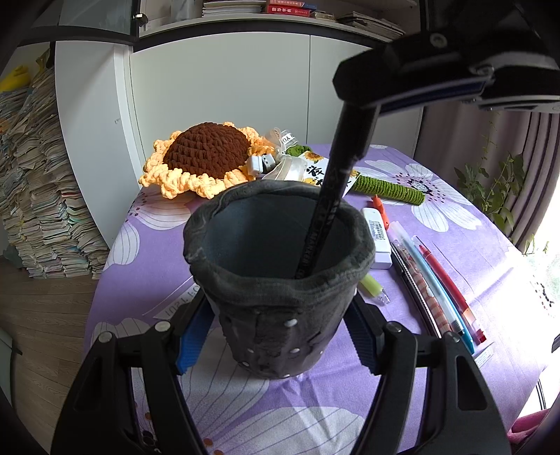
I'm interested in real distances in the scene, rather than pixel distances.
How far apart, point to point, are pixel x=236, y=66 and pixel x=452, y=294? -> 65.9 centimeters
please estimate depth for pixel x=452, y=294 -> 15.2 centimeters
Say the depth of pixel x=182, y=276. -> 17.8 centimeters
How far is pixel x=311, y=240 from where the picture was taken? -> 7.9 centimeters
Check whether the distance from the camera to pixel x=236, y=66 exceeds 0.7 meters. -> no
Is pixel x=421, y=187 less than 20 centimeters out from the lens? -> no
